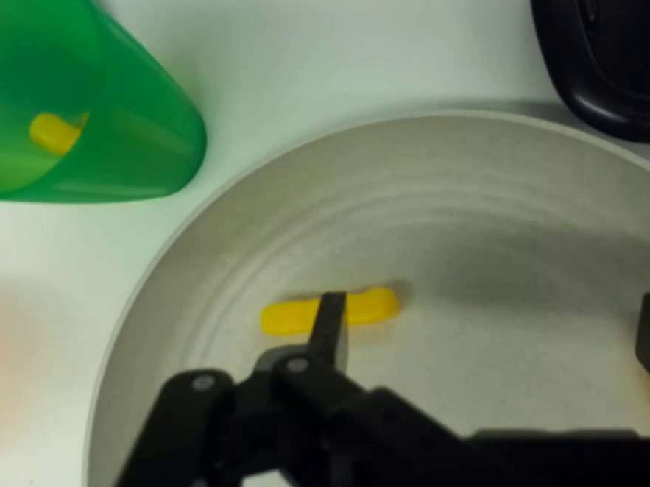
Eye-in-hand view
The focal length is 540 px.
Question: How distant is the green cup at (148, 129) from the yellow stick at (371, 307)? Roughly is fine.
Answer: 10 centimetres

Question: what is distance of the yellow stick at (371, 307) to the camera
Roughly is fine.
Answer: Close to 20 centimetres.

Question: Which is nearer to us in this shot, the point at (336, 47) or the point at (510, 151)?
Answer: The point at (510, 151), it seems.

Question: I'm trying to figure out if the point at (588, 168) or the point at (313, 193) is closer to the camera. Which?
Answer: The nearer one is the point at (588, 168).

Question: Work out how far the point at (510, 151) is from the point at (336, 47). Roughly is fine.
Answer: 9 centimetres

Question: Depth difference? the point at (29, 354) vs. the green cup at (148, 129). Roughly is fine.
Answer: By about 7 centimetres.

